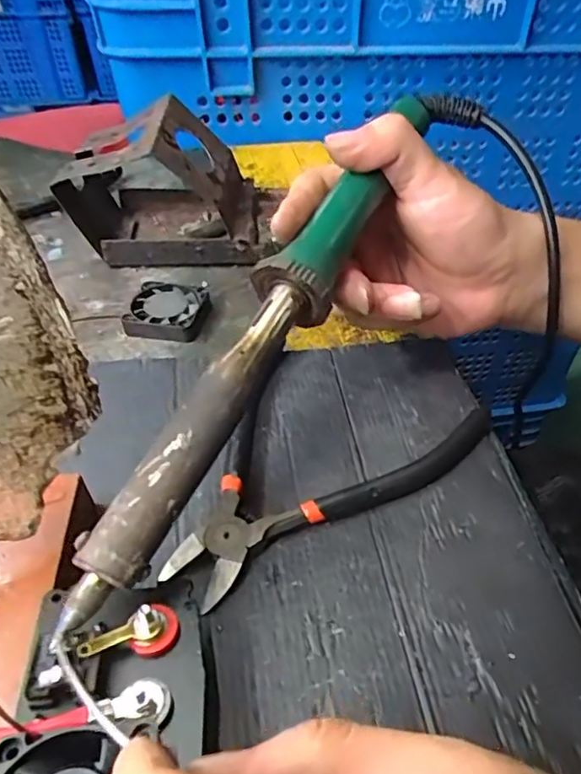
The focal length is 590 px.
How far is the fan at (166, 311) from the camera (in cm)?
34.2
